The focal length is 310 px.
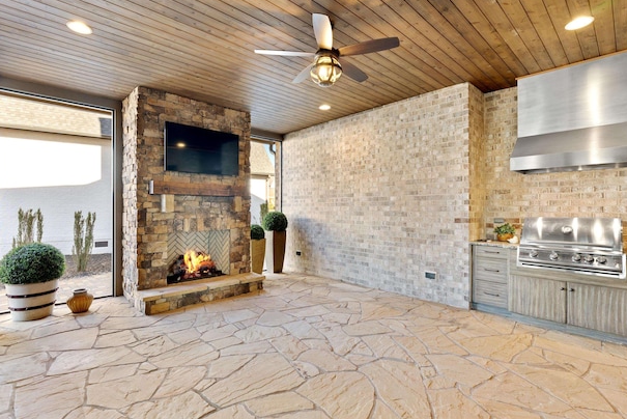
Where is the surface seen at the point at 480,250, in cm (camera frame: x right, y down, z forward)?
(223, 55, 420)

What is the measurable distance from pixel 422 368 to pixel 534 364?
1031 millimetres

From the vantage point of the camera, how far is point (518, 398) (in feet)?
7.51

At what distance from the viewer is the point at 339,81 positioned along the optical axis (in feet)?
13.8

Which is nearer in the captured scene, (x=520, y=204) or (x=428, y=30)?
(x=428, y=30)

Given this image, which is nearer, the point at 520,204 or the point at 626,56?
the point at 626,56

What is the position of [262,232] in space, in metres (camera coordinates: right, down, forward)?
(-1.02, 0.47, 6.18)

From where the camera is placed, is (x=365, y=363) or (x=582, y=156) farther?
(x=582, y=156)

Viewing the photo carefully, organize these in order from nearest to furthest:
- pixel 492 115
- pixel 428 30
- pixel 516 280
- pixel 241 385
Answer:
pixel 241 385 < pixel 428 30 < pixel 516 280 < pixel 492 115

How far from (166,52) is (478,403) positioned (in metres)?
4.30

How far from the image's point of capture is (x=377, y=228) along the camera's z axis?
530cm

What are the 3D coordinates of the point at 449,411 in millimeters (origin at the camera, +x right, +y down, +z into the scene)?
(925, 1377, 2134)

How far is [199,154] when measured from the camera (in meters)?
4.81

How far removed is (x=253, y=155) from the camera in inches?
349

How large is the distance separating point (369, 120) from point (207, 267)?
3707mm

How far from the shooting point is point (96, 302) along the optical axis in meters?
4.45

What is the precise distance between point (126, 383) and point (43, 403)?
515 millimetres

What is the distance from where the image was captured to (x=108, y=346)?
305cm

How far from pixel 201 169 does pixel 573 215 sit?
16.8 feet

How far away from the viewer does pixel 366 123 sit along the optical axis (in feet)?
18.0

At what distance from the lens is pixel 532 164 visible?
3.84 meters

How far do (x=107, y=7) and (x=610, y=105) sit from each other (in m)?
5.13

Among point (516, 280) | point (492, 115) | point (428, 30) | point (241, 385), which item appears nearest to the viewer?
point (241, 385)
